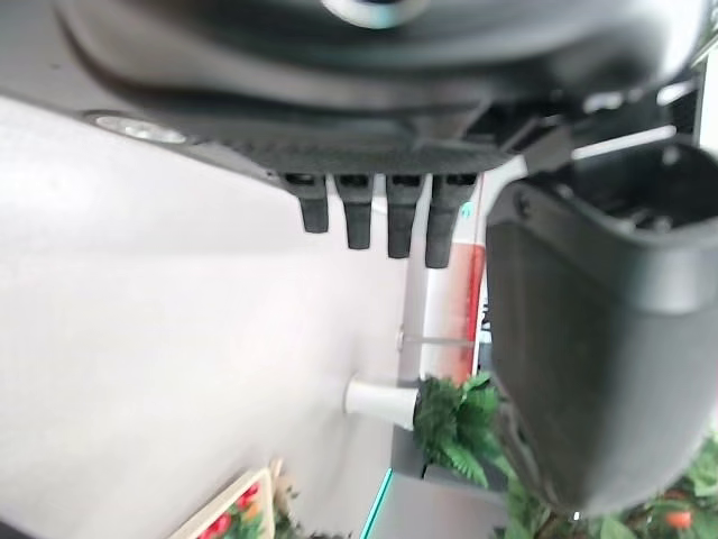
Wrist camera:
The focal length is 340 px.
> distance from camera to the spot at (x=85, y=274)?
[A] 674 millimetres [B] 1345 millimetres [C] 477 millimetres [D] 952 millimetres
[A]
> Which is the more distant of the spot at (x=65, y=74) and the spot at (x=695, y=53)?
[A] the spot at (x=65, y=74) [B] the spot at (x=695, y=53)
[A]
> the spot at (x=661, y=441) further than 110 millimetres from cam
[A] Yes [B] No
[B]
> Depth estimate for the spot at (x=64, y=154), please.
[A] 621 millimetres [B] 1570 millimetres [C] 390 millimetres [D] 987 millimetres
[A]
